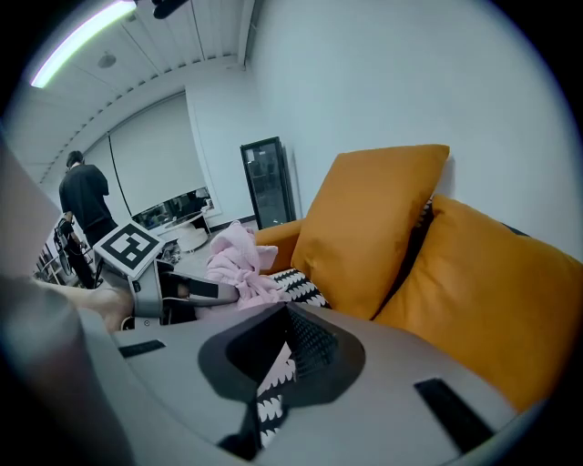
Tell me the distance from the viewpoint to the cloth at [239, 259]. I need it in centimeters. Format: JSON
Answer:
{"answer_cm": 22.8}
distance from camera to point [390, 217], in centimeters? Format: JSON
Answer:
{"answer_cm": 24.7}
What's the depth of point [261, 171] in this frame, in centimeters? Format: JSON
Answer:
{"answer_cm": 124.2}
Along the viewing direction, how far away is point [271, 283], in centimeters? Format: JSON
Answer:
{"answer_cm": 23.1}
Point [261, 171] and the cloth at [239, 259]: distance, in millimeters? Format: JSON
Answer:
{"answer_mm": 1217}
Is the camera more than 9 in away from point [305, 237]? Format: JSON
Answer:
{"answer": true}
